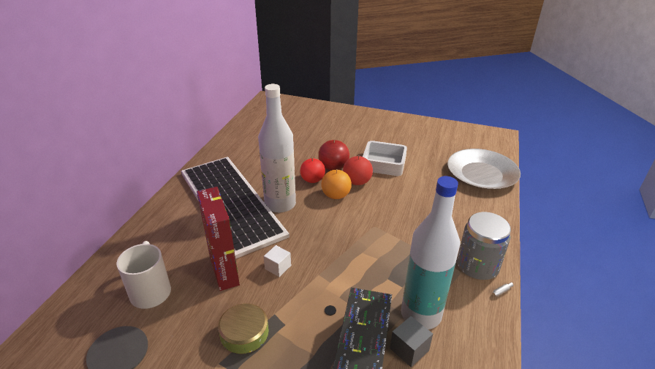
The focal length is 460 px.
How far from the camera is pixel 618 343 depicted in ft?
5.249

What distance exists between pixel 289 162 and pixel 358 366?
0.478m

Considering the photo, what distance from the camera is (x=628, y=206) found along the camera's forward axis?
2201mm

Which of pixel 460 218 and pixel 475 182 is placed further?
pixel 475 182

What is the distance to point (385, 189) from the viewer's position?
117.0 cm

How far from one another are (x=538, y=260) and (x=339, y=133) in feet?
3.579

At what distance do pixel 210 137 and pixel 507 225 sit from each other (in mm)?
855

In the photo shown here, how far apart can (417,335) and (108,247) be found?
0.671 m

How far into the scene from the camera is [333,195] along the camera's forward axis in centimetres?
110.5

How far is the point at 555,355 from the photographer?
1.562m

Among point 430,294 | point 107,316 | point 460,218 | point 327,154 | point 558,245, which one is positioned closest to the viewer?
point 430,294

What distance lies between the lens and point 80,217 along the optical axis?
0.924 meters

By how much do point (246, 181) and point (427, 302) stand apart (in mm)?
569

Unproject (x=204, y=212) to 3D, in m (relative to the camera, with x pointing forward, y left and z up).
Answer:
(0.824, 0.219, -0.050)

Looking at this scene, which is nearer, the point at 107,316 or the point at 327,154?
the point at 107,316

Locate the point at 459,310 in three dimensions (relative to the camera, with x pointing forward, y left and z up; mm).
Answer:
(871, -248, -235)

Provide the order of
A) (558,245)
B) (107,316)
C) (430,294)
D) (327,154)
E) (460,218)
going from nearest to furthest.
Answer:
(430,294) < (107,316) < (460,218) < (327,154) < (558,245)

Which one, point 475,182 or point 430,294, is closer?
point 430,294

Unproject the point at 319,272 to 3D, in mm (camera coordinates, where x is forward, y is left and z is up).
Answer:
(943, 16, -179)

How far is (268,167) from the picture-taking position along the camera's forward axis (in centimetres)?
102.1

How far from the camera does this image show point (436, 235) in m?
0.717

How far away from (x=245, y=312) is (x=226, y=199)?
0.360m

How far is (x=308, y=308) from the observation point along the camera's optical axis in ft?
2.853
